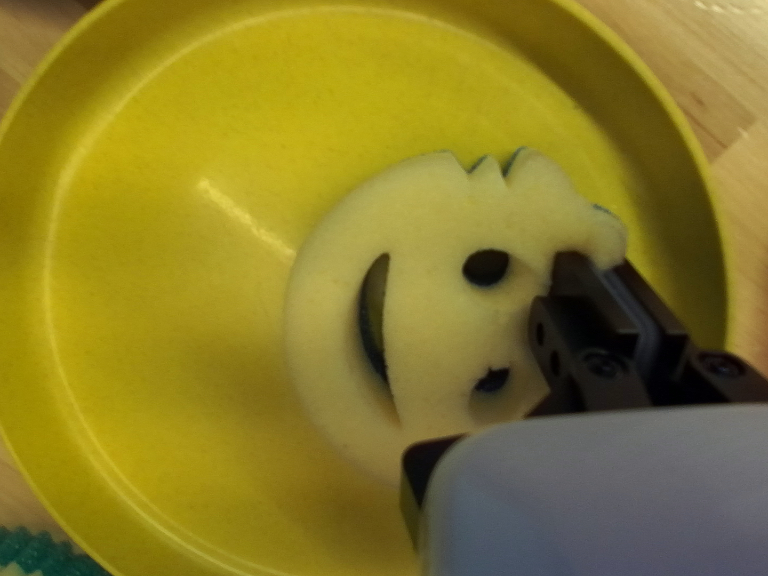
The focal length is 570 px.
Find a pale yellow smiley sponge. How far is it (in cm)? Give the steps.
Position in the image: (433, 240)
Edge pixels: (322, 434), (558, 166)
Size in pixels = sqrt((558 - 322)^2 + (434 - 166)^2) = 357 px
Actual size ≈ 10.7 cm
Distance = focal length * actual size / size in pixels = 570 * 10.7 / 357 = 17.1 cm
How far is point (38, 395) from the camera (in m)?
0.218
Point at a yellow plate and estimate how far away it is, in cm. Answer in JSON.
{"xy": [179, 277], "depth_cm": 20.7}
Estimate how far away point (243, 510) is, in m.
0.231
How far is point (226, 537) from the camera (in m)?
0.235
